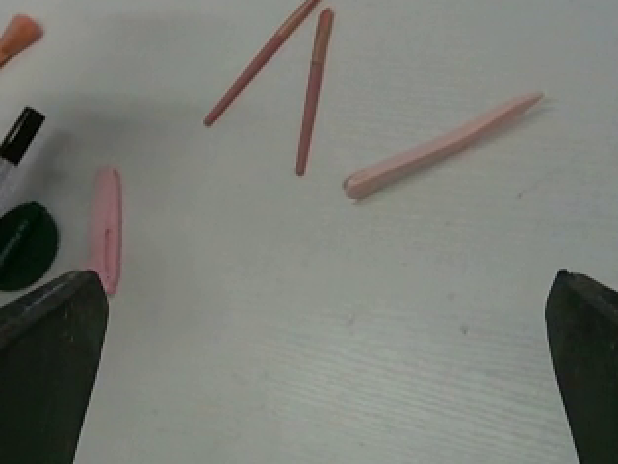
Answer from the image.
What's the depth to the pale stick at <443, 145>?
375mm

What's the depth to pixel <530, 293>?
342mm

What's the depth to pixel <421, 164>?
381mm

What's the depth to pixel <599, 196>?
348mm

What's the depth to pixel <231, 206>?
410mm

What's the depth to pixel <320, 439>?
348mm

